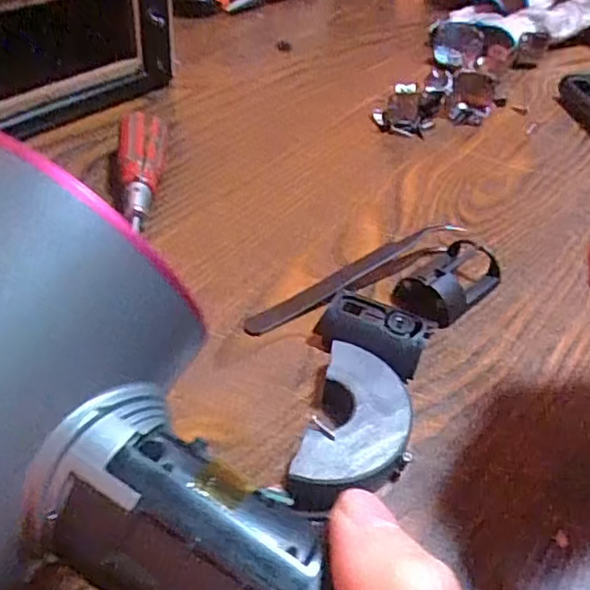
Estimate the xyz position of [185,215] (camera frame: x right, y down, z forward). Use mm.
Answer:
(-56, -40, 315)

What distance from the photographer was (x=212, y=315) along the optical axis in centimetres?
26.2

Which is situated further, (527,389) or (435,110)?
(435,110)

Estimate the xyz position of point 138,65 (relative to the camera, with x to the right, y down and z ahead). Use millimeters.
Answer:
(-101, -148, 398)

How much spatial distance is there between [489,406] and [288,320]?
0.09 meters

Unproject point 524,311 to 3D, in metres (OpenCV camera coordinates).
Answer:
(0.104, 0.007, 0.278)

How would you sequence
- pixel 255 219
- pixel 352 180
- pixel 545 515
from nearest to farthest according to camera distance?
pixel 545 515, pixel 255 219, pixel 352 180

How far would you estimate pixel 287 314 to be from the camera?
263 mm

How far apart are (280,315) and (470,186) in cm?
16.3

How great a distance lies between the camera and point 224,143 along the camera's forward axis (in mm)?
365

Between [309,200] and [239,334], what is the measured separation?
107 millimetres

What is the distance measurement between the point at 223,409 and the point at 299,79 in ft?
1.00

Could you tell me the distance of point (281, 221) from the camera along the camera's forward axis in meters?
0.32

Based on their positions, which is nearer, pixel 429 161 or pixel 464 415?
pixel 464 415

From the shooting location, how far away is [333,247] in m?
0.31

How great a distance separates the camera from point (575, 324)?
0.27m

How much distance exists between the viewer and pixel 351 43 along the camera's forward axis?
0.50 meters

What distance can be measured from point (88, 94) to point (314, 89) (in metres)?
0.16

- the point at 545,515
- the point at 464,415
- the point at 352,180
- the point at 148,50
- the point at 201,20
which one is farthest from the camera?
the point at 201,20

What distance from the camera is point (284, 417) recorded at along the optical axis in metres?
0.22

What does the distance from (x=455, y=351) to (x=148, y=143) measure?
0.20 metres

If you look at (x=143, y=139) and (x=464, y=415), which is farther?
(x=143, y=139)

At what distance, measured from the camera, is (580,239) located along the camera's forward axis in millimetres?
322
